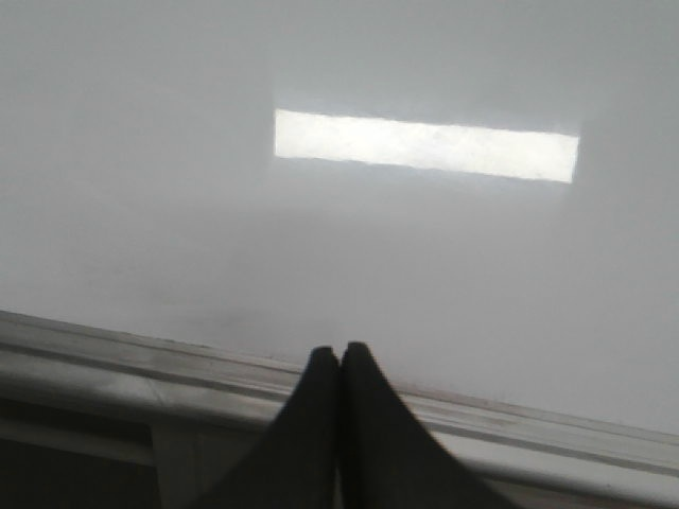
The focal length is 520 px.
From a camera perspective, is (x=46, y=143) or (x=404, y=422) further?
(x=46, y=143)

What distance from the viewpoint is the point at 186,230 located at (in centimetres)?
18.9

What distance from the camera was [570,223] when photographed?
7.76 inches

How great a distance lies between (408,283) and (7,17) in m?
0.182

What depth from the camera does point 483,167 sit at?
19.9 centimetres

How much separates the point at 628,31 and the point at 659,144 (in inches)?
1.87

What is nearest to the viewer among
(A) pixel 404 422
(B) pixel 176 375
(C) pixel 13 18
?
(A) pixel 404 422

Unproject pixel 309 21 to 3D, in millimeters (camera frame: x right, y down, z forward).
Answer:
(-14, -87, 204)

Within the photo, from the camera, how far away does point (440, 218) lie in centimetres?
19.5

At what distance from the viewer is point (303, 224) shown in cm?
19.2

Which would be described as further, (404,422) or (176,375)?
(176,375)

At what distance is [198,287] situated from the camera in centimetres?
18.6

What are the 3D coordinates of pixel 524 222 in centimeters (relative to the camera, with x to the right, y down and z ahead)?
(6.8, -0.8, 19.6)

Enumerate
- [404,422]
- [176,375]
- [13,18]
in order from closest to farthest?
[404,422]
[176,375]
[13,18]

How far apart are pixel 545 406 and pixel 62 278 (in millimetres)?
175

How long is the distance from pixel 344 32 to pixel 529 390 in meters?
0.151

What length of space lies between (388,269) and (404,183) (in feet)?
0.110

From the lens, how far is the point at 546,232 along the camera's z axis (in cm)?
19.6

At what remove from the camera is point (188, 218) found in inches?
7.48

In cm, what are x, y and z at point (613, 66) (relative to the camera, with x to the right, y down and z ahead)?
(10.6, -7.0, 20.6)

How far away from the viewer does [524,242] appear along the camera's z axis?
19.5 cm

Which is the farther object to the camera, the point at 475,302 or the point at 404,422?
the point at 475,302

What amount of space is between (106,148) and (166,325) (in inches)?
2.72
